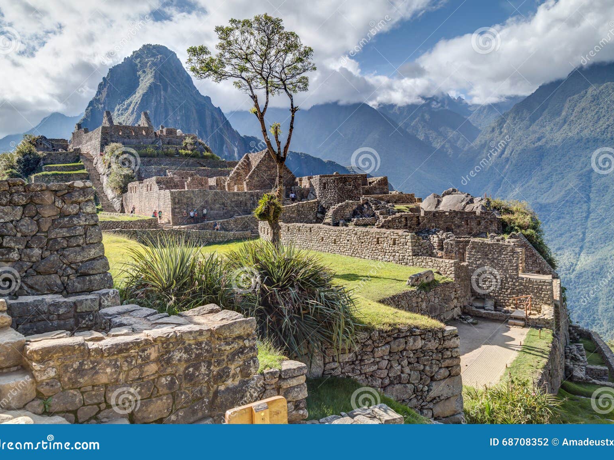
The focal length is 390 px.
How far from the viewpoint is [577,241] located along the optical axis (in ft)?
252

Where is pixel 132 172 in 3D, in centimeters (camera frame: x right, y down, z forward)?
(-1353, -443, 2978)

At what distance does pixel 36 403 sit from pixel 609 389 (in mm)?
16775

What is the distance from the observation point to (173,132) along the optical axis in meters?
42.0

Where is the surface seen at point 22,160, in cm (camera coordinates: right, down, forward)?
(-2391, -581, 3228)

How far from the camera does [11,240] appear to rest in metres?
4.91

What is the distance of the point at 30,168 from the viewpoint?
33.0 m

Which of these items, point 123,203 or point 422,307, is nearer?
point 422,307

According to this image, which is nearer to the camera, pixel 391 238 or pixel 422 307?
pixel 422 307

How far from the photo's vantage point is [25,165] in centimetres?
3262

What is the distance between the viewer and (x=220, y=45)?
13.8 m

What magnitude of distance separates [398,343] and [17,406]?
5.91 metres

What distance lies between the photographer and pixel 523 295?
15.2 m

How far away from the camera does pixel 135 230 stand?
673 inches

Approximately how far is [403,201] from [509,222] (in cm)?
653

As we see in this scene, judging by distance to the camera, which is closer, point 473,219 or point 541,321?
point 541,321

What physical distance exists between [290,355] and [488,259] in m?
13.1

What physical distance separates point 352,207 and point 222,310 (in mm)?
16421

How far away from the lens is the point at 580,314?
62.8 m

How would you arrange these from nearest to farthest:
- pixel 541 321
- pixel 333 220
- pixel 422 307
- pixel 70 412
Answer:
pixel 70 412 → pixel 422 307 → pixel 541 321 → pixel 333 220

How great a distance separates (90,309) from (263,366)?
2292 mm

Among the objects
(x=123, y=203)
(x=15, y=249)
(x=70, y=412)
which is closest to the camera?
(x=70, y=412)

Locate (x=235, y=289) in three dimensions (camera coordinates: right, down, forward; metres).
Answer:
(-1.26, 1.05, 6.80)
